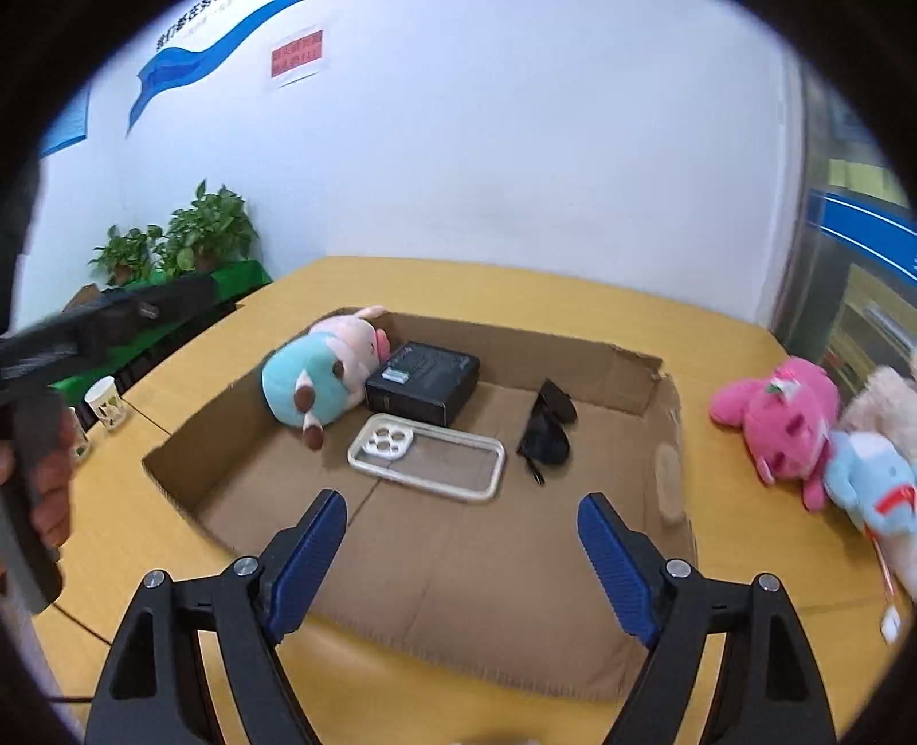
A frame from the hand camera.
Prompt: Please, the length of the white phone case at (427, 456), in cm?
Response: 15.7 cm

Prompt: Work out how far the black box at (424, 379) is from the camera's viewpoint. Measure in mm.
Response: 387 mm

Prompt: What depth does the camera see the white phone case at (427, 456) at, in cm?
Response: 35.7 cm

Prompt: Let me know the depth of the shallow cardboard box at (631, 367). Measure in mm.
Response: 384 mm

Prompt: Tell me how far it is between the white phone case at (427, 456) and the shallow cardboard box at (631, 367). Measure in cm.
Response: 25.7 cm

